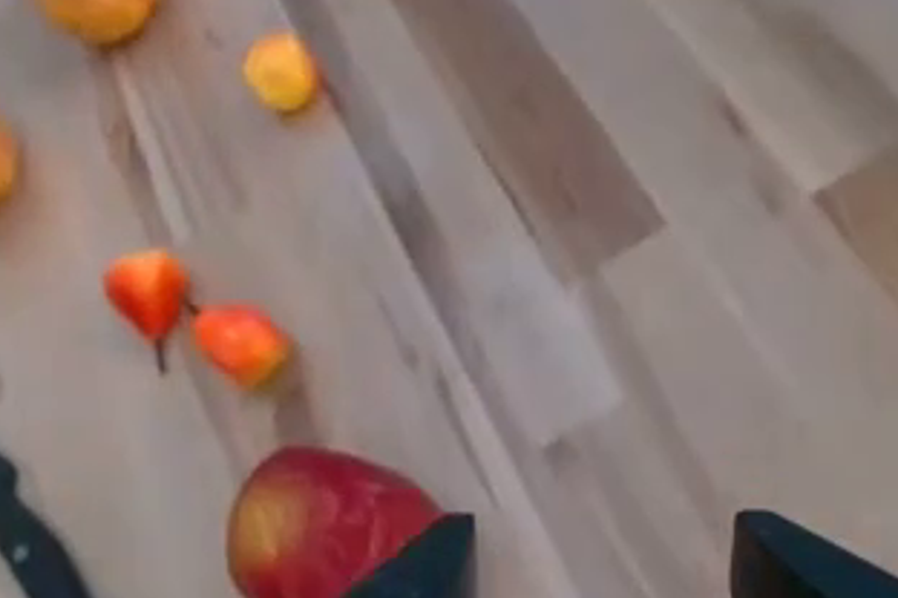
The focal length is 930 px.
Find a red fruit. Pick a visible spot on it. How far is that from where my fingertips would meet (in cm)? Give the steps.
Where the fingertips would meet: pixel (621, 545), depth ≈ 10.9 cm
Red fruit: pixel (315, 527), depth ≈ 26.2 cm
Forward = object depth - fingertip depth = 26.2 - 10.9 = 15.3 cm
Right of the fingertips ≈ -7.1 cm
Down from the fingertips ≈ 2.1 cm
Straight-line distance = sqrt(forward^2 + right^2 + down^2) = sqrt(15.3^2 + (-7.1)^2 + 2.1^2) = 17.0 cm
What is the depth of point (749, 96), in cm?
33.9
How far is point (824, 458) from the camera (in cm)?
28.4
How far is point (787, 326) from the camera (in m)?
0.303
